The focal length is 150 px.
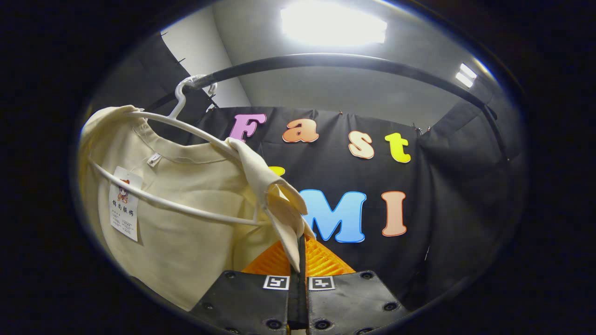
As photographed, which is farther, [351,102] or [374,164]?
[351,102]

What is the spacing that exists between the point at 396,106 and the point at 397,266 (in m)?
2.44

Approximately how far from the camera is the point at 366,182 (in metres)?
0.75

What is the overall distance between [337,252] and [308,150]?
65.0 centimetres

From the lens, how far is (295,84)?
6.488 ft

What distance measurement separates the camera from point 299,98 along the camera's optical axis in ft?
7.44

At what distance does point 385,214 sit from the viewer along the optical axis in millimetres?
657

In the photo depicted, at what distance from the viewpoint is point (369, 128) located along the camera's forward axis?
0.94 meters

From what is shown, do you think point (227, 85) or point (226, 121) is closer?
point (226, 121)

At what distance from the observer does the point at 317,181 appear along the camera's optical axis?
0.77 meters

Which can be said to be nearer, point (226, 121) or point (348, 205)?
point (348, 205)

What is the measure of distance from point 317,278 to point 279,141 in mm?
894

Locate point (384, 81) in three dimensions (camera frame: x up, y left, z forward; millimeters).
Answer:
(1432, -1200, 1481)

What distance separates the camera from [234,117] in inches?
39.83

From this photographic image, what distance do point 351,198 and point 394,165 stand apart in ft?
1.26

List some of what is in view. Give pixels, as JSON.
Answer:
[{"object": "shirt", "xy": [193, 177]}]

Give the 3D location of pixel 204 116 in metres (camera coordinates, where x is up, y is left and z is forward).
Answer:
(0.526, 0.798, 0.999)

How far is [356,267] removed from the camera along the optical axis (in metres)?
0.54
